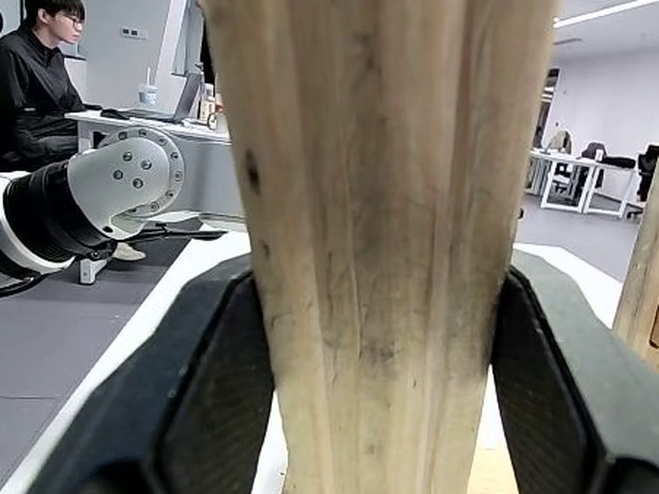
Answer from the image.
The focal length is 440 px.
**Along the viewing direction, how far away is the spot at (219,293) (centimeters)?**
7.2

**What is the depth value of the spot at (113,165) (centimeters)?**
27.0

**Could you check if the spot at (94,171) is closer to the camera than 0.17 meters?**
no

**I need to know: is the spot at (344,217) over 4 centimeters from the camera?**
yes

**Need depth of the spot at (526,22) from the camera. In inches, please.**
2.3

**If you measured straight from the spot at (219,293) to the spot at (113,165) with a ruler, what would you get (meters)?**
0.232

